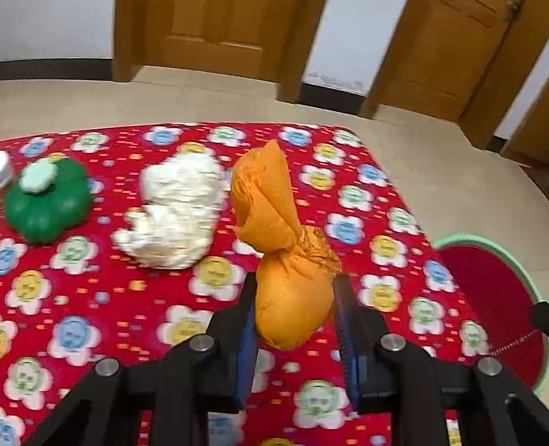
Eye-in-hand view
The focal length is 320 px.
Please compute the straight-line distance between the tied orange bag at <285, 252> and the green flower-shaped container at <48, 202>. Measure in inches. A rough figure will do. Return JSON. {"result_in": 9}
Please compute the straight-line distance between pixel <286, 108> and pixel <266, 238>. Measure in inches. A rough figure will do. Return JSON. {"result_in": 60}
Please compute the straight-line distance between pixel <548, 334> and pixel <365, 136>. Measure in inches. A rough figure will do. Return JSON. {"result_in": 58}
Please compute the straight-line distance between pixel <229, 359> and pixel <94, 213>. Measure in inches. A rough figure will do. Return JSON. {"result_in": 9}
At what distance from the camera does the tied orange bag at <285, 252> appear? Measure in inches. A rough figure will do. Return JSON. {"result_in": 4}
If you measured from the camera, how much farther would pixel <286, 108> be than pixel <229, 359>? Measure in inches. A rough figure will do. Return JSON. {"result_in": 57}
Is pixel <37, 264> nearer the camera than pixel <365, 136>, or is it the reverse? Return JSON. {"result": "pixel <37, 264>"}
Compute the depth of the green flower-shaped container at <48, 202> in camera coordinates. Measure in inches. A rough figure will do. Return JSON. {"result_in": 9}
